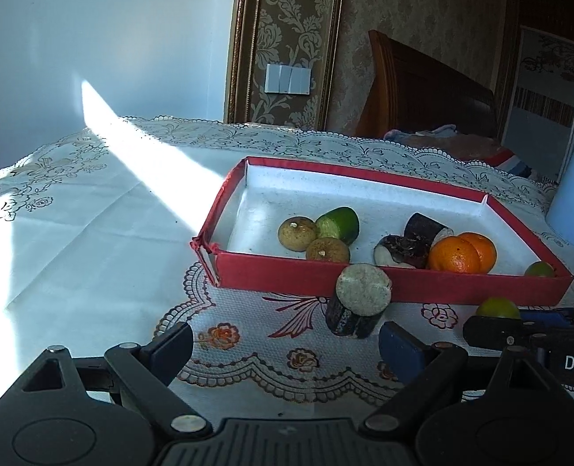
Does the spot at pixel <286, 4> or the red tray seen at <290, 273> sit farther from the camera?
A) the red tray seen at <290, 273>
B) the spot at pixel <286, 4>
B) the spot at pixel <286, 4>
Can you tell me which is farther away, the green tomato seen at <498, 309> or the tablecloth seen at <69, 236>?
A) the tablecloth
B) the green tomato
A) the tablecloth
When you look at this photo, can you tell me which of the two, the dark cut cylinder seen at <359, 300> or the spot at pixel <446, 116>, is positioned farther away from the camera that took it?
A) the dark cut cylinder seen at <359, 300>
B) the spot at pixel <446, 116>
B) the spot at pixel <446, 116>
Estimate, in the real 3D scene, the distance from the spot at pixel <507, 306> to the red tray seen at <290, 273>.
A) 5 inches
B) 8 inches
A) 5 inches
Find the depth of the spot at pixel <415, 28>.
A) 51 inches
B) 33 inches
A) 51 inches
